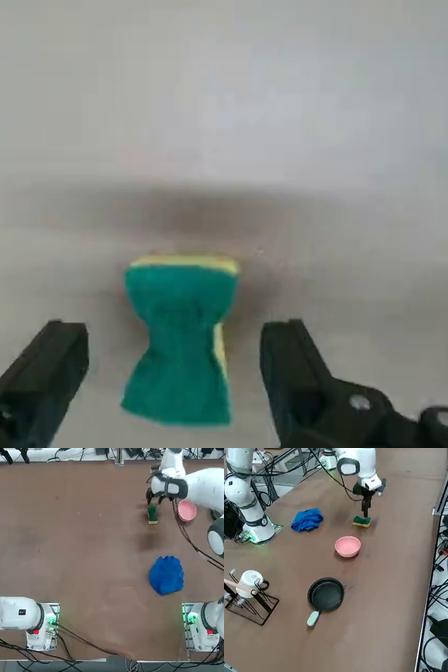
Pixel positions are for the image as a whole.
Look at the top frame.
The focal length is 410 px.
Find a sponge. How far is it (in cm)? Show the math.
Pixel: (178, 345)
Edge pixels: (178, 424), (182, 256)
Span in pixels = sqrt((182 - 178)^2 + (424 - 256)^2) = 168 px
True span: about 10.1 cm
Distance from the camera = focal length * true span / span in pixels = 410 * 10.1 / 168 = 24.6 cm
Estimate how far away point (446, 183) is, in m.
0.25
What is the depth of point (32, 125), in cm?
26.9
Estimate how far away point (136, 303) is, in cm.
24.3
